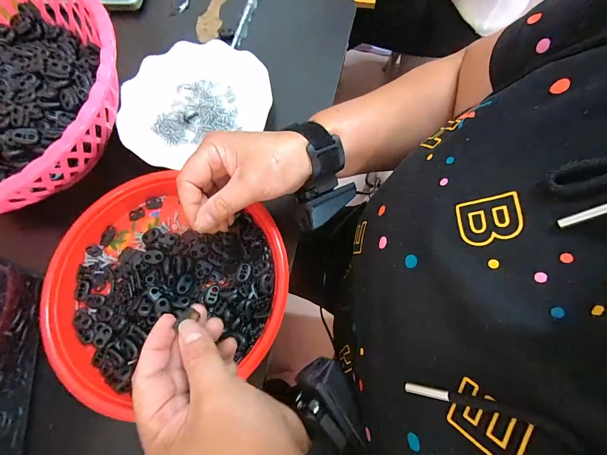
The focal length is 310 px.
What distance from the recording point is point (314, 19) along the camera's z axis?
18.68 inches

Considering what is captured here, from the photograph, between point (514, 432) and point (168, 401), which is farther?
point (168, 401)

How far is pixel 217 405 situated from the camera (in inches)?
6.88

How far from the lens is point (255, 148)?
0.253 metres

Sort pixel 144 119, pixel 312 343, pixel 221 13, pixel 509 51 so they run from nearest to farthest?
pixel 509 51 < pixel 144 119 < pixel 221 13 < pixel 312 343

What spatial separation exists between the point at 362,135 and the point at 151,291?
258 millimetres

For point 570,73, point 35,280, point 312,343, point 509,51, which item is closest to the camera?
point 570,73

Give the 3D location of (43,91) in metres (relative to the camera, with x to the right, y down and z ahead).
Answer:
(-0.275, -0.144, 0.326)

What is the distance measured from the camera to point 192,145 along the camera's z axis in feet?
1.252

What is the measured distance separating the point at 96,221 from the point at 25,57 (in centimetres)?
20.6

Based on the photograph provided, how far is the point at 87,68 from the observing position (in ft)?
1.143

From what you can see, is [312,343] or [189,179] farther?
[312,343]

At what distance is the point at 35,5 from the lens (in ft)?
1.207

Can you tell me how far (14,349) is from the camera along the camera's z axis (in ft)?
0.958

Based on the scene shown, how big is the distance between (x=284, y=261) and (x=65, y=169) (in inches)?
9.31

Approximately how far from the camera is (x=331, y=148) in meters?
0.274

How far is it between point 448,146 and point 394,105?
10.9 centimetres

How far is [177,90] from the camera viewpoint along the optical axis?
40.8 centimetres

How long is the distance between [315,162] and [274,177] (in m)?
0.045

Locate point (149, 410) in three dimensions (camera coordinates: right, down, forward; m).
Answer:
(-0.094, 0.111, 0.187)

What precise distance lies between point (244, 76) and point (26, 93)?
23.5 cm

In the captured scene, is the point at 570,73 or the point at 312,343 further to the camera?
the point at 312,343

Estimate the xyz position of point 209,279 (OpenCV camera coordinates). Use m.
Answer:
(-0.101, 0.056, 0.330)
